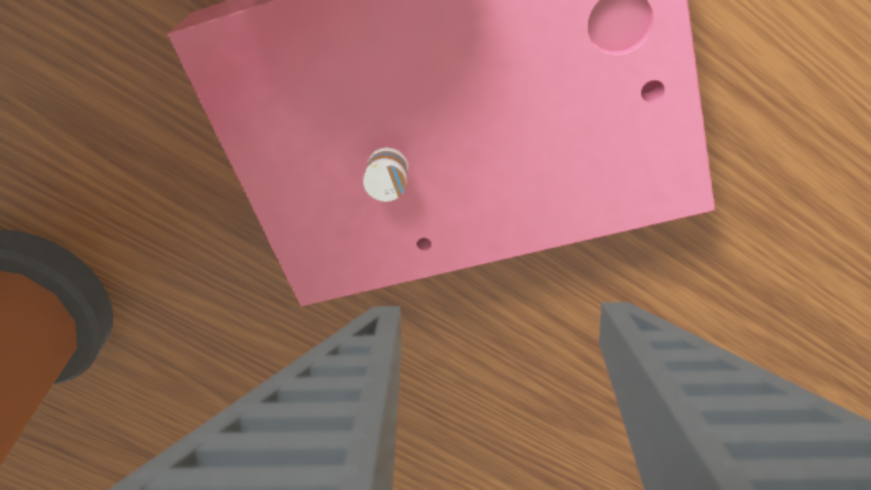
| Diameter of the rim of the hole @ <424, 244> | 0.7 cm |
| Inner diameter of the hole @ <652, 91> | 0.9 cm |
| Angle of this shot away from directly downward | 32 deg |
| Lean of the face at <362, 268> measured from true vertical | 90 deg |
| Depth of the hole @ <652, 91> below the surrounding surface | 1.1 cm |
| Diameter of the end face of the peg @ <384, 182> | 1.7 cm |
